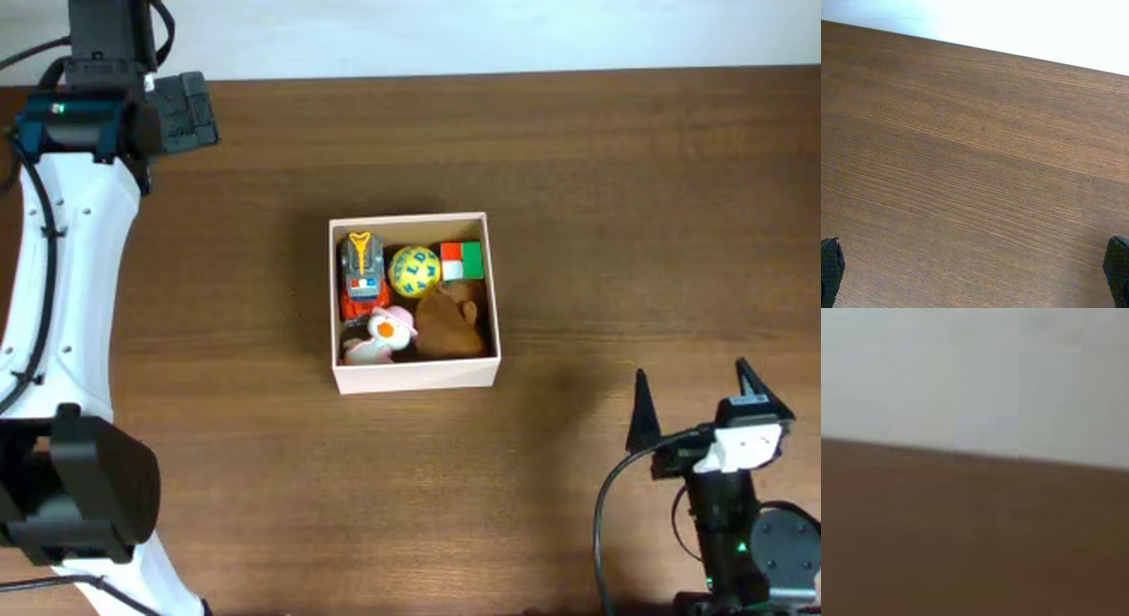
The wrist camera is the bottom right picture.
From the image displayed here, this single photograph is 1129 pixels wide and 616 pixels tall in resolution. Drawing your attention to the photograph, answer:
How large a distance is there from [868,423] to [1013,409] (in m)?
0.140

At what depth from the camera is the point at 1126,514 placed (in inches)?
22.75

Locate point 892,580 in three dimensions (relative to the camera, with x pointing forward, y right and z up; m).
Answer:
(0.437, -0.056, -0.080)

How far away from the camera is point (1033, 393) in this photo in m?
0.627

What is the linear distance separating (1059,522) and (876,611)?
0.194 m

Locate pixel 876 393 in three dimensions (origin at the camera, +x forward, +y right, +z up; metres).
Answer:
(0.618, -0.095, 0.065)

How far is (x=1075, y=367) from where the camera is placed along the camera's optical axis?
2.030 feet

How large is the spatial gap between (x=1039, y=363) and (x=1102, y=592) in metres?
0.236

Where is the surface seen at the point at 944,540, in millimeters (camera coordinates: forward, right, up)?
(493, -24, -59)

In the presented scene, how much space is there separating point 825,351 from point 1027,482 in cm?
22.1

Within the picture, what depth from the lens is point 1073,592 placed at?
45.9cm

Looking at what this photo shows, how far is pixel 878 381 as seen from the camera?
61.3 centimetres

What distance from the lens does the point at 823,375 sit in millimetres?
607

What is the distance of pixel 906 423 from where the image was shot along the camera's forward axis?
633 mm

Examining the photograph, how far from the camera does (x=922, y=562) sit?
1.510 ft

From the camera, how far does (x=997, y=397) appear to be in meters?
0.627
